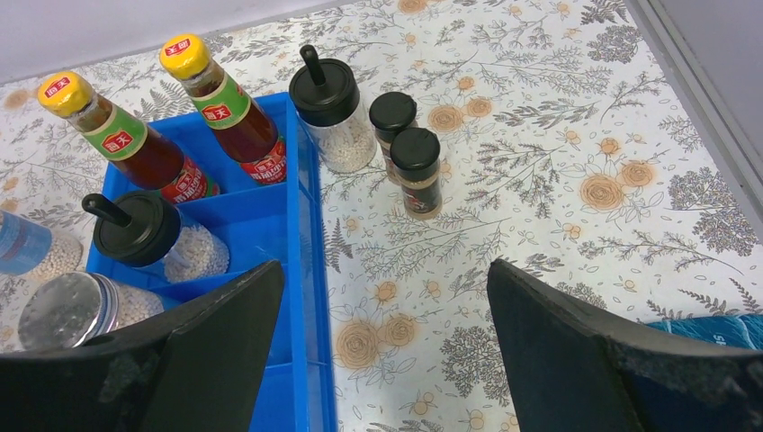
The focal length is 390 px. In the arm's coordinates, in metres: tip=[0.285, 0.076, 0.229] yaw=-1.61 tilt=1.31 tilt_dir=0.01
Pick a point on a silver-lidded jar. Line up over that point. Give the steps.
Silver-lidded jar: at (83, 305)
Where the gripper would land: (428, 343)
Gap right in the image ≈ -0.205 m
Gap up in the image ≈ 0.006 m
Image right, in the arm's axes = (cos(yaw), sin(yaw)) = (cos(-1.61), sin(-1.61)) = (-0.039, -0.999)
Image up, in the arm's axes = (-sin(yaw), cos(yaw)) = (0.999, -0.039)
Move = gap right × image right + gap up × image up = -0.205 × (-0.039, -0.999) + 0.006 × (0.999, -0.039) = (0.014, 0.205) m
Goal = tip + move = (0.285, 0.076) + (0.014, 0.205) = (0.299, 0.281) m
Distance to move = √(0.014² + 0.205²) = 0.205 m
Lined up to begin with (within 0.02 m)? 0.205 ≥ 0.02, so no
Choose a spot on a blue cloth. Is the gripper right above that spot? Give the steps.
Blue cloth: at (724, 330)
Where the gripper would land: (428, 343)
Gap right in the image ≈ 0.238 m
Gap up in the image ≈ 0.003 m
Image right, in the arm's axes = (cos(yaw), sin(yaw)) = (cos(-1.61), sin(-1.61)) = (-0.039, -0.999)
Image up, in the arm's axes = (-sin(yaw), cos(yaw)) = (0.999, -0.039)
Move = gap right × image right + gap up × image up = 0.238 × (-0.039, -0.999) + 0.003 × (0.999, -0.039) = (-0.006, -0.238) m
Goal = tip + move = (0.285, 0.076) + (-0.006, -0.238) = (0.279, -0.162) m
Distance to move = √((-0.006)² + (-0.238)²) = 0.238 m
Lined up (within 0.02 m)? 0.238 ≥ 0.02, so no
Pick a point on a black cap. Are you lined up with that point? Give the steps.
Black cap: at (324, 94)
Where the gripper would land: (428, 343)
Gap right in the image ≈ -0.075 m
Gap up in the image ≈ 0.199 m
Image right, in the arm's axes = (cos(yaw), sin(yaw)) = (cos(-1.61), sin(-1.61)) = (-0.039, -0.999)
Image up, in the arm's axes = (-sin(yaw), cos(yaw)) = (0.999, -0.039)
Move = gap right × image right + gap up × image up = -0.075 × (-0.039, -0.999) + 0.199 × (0.999, -0.039) = (0.202, 0.067) m
Goal = tip + move = (0.285, 0.076) + (0.202, 0.067) = (0.487, 0.143) m
Distance to move = √(0.202² + 0.067²) = 0.213 m
Lined up (within 0.02 m)? 0.213 ≥ 0.02, so no
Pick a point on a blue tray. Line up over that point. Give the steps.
Blue tray: at (263, 218)
Where the gripper would land: (428, 343)
Gap right in the image ≈ -0.173 m
Gap up in the image ≈ 0.132 m
Image right, in the arm's axes = (cos(yaw), sin(yaw)) = (cos(-1.61), sin(-1.61)) = (-0.039, -0.999)
Image up, in the arm's axes = (-sin(yaw), cos(yaw)) = (0.999, -0.039)
Move = gap right × image right + gap up × image up = -0.173 × (-0.039, -0.999) + 0.132 × (0.999, -0.039) = (0.139, 0.168) m
Goal = tip + move = (0.285, 0.076) + (0.139, 0.168) = (0.424, 0.244) m
Distance to move = √(0.139² + 0.168²) = 0.218 m
Lined up to begin with (within 0.02 m)? 0.218 ≥ 0.02, so no
